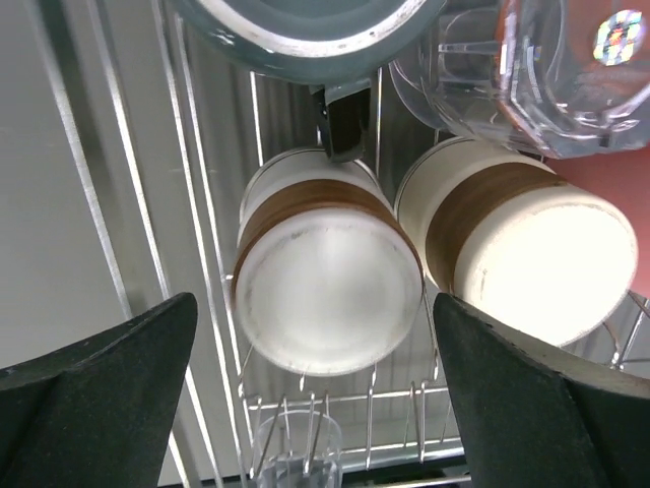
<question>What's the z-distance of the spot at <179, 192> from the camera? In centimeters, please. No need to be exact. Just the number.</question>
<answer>23</answer>
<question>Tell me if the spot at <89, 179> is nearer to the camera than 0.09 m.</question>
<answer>Nope.</answer>
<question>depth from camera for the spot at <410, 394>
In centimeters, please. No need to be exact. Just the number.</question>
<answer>32</answer>
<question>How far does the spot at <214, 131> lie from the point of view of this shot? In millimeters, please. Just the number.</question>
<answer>216</answer>
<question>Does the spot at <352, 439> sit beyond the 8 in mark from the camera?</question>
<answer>Yep.</answer>
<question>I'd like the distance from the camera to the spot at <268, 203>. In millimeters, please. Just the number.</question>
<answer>146</answer>
